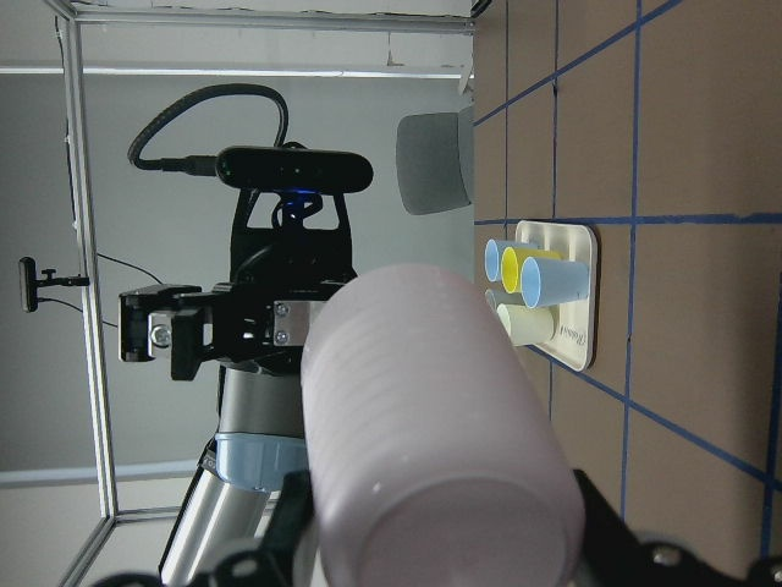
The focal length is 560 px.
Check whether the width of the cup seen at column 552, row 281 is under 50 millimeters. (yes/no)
No
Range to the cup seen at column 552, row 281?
Depth: 822 millimeters.
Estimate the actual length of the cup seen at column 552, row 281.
Best guess, 96 millimeters.
